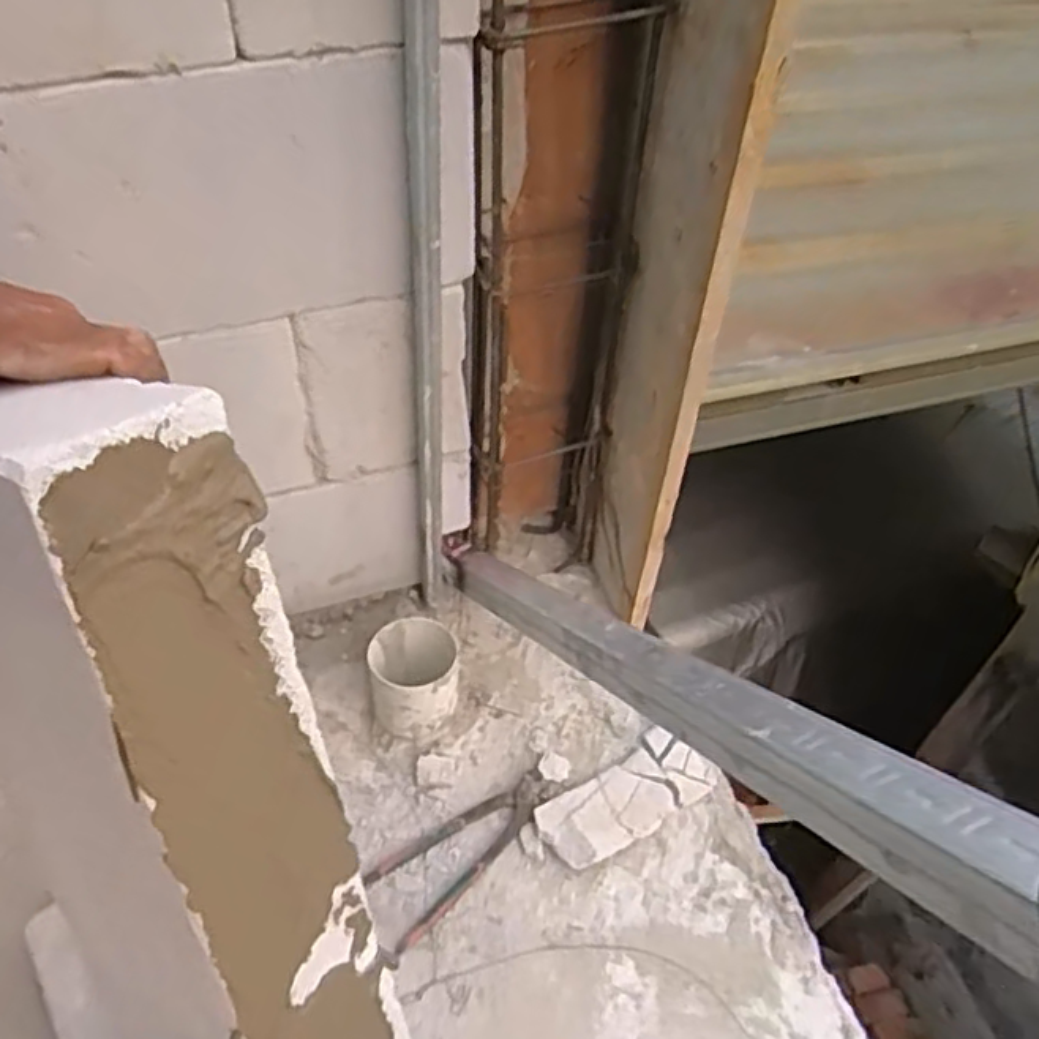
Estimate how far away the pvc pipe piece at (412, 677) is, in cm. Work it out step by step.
Opposite edges: (412, 615), (412, 738)
Actual size ~ 13.0 cm
Apparent size = 738 - 615 = 123 px
Focal length ~ 930 px
Depth = focal length * actual size / apparent size = 930 * 13.0 / 123 = 98.3 cm
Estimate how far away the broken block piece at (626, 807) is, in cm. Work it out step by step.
Opposite edges: (551, 852), (695, 751)
Actual size ~ 17.9 cm
Apparent size = sqrt((695 - 551)**2 + (852 - 751)**2) = 176 px
Depth = focal length * actual size / apparent size = 930 * 17.9 / 176 = 94.6 cm
